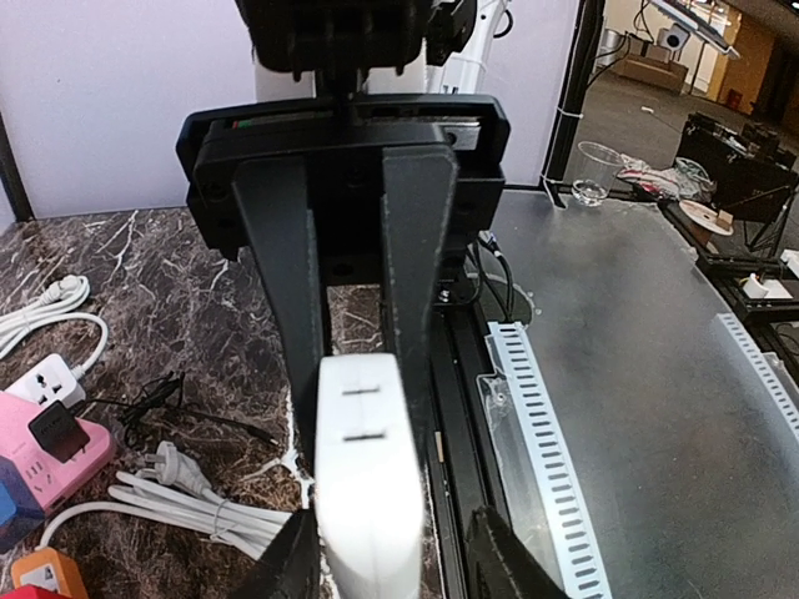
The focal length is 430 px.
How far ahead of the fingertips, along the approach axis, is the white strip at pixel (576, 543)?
Around 11 centimetres forward.

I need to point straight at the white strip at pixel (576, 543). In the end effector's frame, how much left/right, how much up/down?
Go 14 centimetres right and 20 centimetres down.

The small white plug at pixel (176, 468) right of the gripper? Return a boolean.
False

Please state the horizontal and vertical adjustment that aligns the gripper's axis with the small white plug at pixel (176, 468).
Move 16 centimetres left and 14 centimetres down.

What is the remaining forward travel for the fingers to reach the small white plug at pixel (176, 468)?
14 centimetres more.

